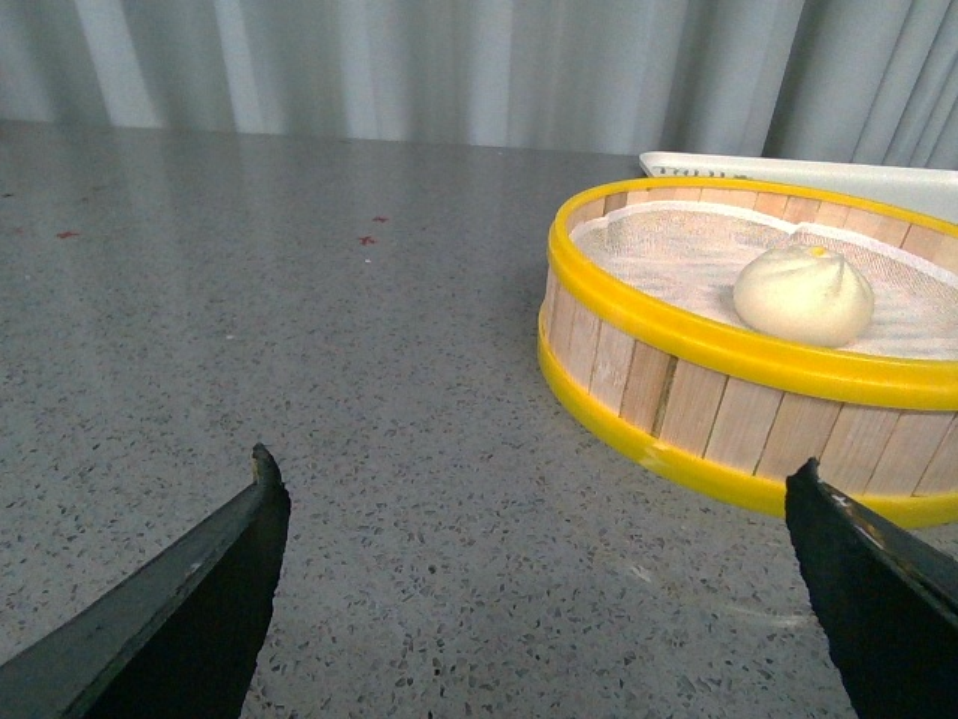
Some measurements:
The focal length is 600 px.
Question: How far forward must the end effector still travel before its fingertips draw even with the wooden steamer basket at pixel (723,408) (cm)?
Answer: 9.3 cm along the approach axis.

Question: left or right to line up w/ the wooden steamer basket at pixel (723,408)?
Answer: Going by the photo, right.

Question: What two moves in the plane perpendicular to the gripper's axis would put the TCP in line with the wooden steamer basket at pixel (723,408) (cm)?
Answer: It's 7.6 cm to the right and 4.5 cm down in the gripper's frame.

